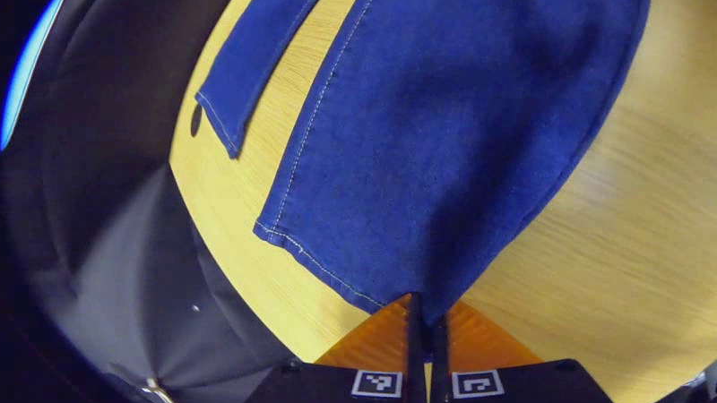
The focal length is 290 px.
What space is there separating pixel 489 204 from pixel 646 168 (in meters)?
0.08

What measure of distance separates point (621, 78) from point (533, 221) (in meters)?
0.09

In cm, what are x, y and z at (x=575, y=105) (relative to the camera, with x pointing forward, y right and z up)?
(9.3, 9.5, 4.8)

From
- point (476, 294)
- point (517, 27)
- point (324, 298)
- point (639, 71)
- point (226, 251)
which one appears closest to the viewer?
point (639, 71)

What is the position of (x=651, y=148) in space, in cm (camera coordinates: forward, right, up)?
(7.5, 12.8, 2.3)

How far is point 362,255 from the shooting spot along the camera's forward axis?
177 millimetres

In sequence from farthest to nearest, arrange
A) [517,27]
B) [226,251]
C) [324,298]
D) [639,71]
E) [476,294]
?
[226,251]
[324,298]
[476,294]
[517,27]
[639,71]

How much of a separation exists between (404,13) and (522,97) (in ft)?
0.33

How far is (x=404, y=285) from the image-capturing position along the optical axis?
159mm

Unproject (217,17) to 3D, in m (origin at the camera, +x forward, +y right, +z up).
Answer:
(0.401, -0.310, 0.377)

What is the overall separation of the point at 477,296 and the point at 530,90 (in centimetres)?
12.6

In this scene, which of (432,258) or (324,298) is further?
(324,298)

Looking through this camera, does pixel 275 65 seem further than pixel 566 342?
Yes

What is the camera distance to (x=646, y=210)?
0.263ft

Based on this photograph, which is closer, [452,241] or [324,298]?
[452,241]

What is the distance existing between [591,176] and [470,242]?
7.0 cm

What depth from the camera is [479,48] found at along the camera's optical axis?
4.64 inches

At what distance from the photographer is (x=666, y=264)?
0.07m

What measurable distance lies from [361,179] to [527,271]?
0.11 metres

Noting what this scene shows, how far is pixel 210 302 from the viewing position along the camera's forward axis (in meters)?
0.56

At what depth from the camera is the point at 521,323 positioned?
0.406 ft

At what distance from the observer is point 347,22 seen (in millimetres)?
175

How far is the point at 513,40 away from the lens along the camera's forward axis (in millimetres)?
105
